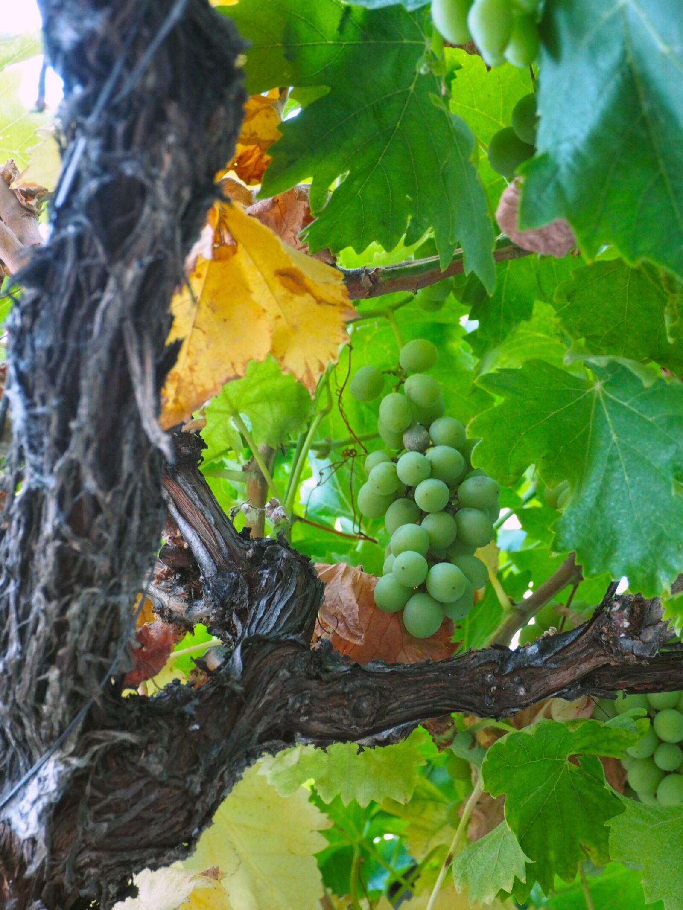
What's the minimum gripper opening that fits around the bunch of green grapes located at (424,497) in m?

I'd put it at 0.07 meters.

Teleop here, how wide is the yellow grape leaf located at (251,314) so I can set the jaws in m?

I'd say 0.09 meters.

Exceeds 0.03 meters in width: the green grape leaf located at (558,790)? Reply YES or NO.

YES

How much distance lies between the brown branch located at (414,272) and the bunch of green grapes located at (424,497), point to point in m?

I get 0.11 meters.

